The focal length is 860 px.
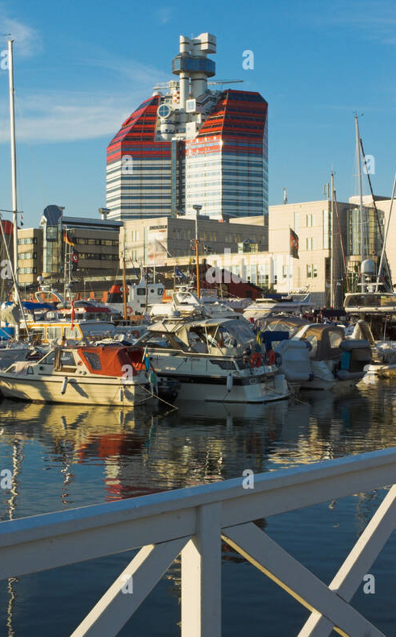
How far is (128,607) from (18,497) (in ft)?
49.9

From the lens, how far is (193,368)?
33533mm

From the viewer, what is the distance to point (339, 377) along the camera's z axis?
38909 mm

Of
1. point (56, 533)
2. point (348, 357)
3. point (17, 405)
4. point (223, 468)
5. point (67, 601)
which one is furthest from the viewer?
point (348, 357)

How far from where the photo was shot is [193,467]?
20.7m

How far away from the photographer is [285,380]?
35.1 meters

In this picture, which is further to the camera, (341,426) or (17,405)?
(17,405)

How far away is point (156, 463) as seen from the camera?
21.3m

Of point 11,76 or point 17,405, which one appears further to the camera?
point 11,76

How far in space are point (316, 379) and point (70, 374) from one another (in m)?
11.3

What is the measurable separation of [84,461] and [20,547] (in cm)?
1912

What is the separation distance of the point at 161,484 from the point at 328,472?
15.0 metres

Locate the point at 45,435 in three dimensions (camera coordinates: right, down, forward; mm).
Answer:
(-4541, 3513, 26142)

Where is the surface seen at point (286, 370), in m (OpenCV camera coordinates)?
(3.91, 2.30, 37.86)

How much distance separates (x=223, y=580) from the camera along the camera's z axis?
1183cm

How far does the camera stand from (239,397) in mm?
32690

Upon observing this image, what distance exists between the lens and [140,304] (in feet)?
241

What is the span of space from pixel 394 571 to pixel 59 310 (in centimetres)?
5204

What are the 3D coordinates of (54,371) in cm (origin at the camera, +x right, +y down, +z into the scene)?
(-557, 206, 3401)

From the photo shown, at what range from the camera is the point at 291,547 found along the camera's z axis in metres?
12.9

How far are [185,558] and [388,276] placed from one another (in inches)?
2386

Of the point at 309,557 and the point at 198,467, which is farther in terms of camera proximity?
the point at 198,467

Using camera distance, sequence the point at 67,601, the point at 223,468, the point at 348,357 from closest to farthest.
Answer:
the point at 67,601
the point at 223,468
the point at 348,357
